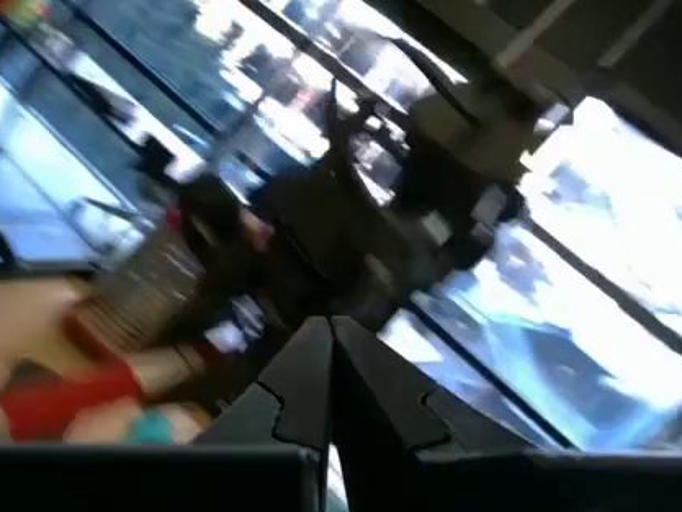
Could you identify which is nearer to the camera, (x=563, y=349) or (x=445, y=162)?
(x=445, y=162)

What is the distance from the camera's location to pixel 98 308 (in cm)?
64.0

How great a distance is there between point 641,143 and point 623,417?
5.239ft

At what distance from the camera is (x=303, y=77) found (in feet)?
11.443

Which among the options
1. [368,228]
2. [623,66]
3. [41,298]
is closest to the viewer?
[368,228]

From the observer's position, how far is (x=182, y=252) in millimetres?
627

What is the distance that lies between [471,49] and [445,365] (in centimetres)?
194.5

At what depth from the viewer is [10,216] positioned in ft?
8.306

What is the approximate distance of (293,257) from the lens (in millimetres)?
276

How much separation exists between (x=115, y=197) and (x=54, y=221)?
777 mm

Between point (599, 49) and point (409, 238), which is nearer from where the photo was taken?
point (409, 238)

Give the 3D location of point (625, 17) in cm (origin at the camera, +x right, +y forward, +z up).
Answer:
(158.9, 315.4, 134.8)

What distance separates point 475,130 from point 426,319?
328.4cm

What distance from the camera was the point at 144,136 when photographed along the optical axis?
2.107 m

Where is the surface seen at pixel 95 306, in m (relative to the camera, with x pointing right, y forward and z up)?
(-0.312, 0.641, -0.065)

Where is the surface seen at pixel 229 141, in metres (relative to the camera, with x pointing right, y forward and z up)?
(-0.770, 3.572, 0.788)

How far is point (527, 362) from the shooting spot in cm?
340.2

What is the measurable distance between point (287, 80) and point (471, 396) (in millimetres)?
2356

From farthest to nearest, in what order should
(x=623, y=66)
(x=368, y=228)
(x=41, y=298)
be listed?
(x=623, y=66) > (x=41, y=298) > (x=368, y=228)

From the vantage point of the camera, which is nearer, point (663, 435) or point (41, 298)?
point (41, 298)

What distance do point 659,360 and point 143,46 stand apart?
3886 mm

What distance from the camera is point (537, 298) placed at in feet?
11.082

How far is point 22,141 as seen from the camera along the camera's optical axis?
132.08 inches
